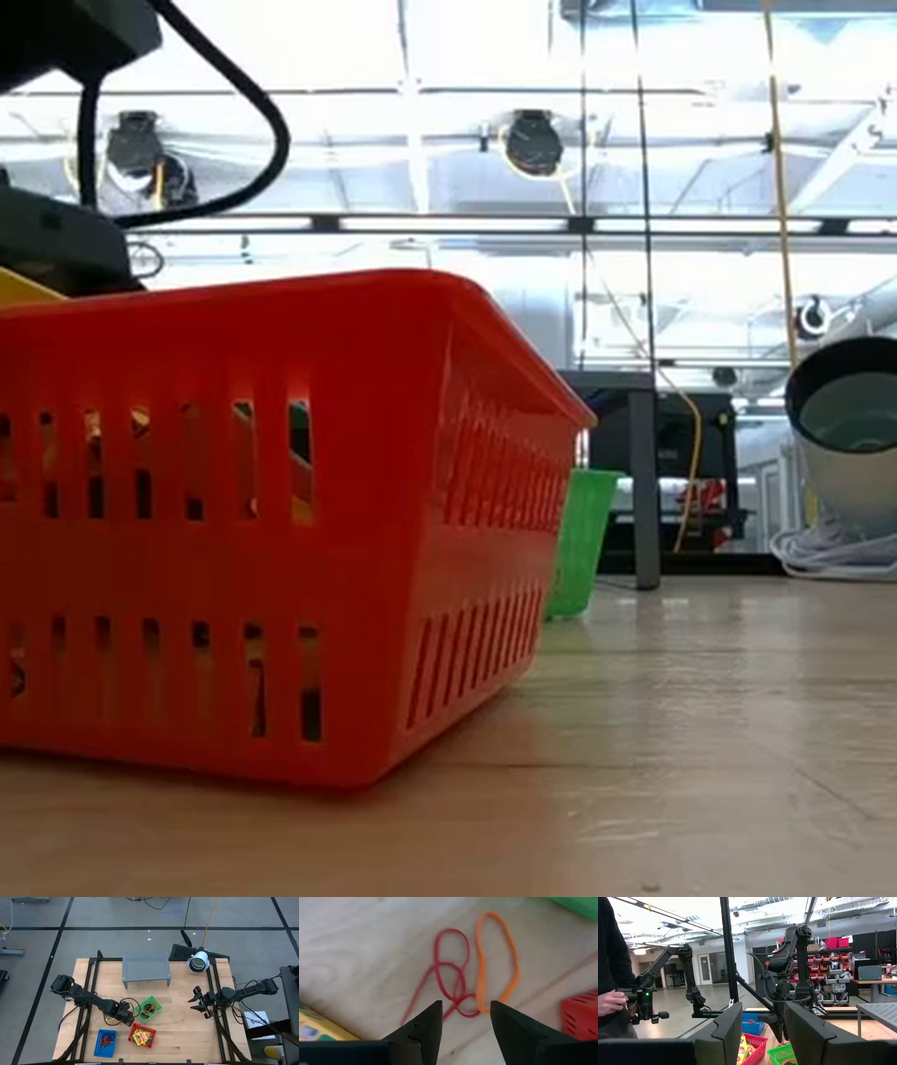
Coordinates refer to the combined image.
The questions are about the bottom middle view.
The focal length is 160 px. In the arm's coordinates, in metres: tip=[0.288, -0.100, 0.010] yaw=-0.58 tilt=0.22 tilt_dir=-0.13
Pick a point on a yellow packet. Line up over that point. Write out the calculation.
Yellow packet: at (308, 1029)
Where the gripper would land: (461, 996)
Error right in the picture ≈ -0.105 m
Error up in the picture ≈ -0.013 m
Picture right, in the arm's axes = (cos(yaw), sin(yaw)) = (cos(-0.58), sin(-0.58)) = (0.836, -0.548)
Picture up, in the arm's axes = (-sin(yaw), cos(yaw)) = (0.548, 0.836)
Move = error right × picture right + error up × picture up = -0.105 × (0.836, -0.548) + (-0.013) × (0.548, 0.836) = (-0.095, 0.047) m
New position = tip + move = (0.288, -0.100) + (-0.095, 0.047) = (0.193, -0.053) m
Distance to move = √((-0.095)² + 0.047²) = 0.106 m
Lined up before the move (within 0.02 m)? 0.106 ≥ 0.02, so no
